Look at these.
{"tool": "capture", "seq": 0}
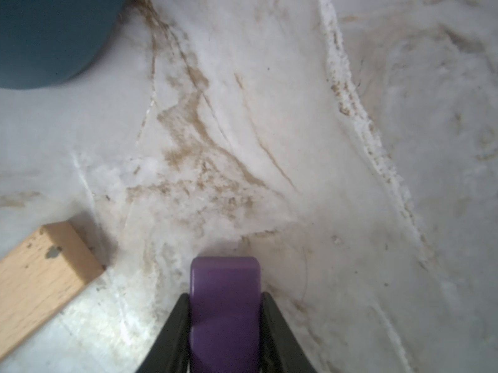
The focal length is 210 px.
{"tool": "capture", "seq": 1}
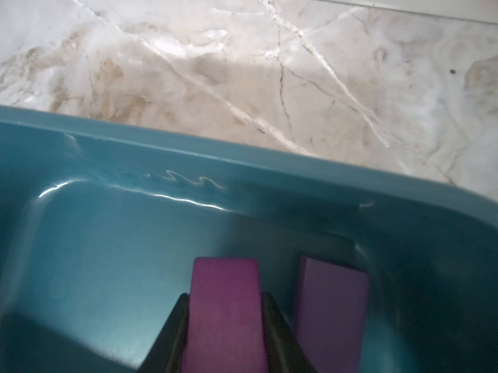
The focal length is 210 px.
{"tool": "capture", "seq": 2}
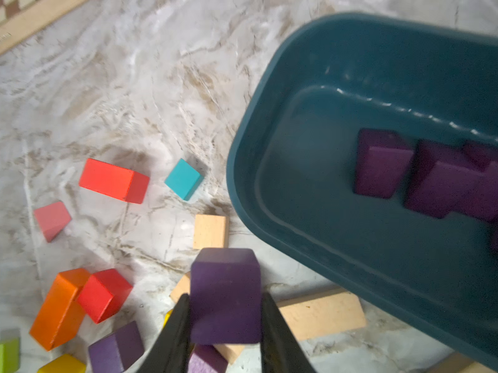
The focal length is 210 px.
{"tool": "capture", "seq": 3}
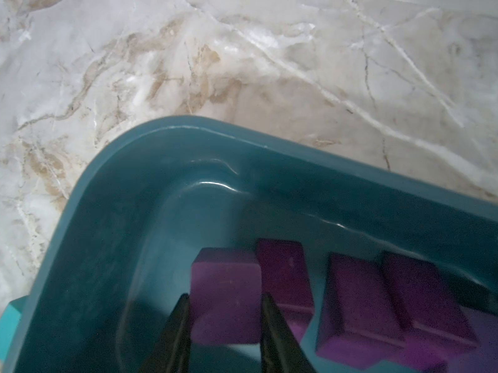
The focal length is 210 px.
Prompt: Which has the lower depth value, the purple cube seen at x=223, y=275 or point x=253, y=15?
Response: The purple cube seen at x=223, y=275.

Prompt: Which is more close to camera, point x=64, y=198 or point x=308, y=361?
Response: Point x=308, y=361.

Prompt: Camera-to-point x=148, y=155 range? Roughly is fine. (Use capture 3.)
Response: 4 inches.

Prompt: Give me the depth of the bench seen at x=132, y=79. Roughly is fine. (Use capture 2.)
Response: 10 inches.

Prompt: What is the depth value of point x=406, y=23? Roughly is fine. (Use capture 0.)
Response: 5 inches.

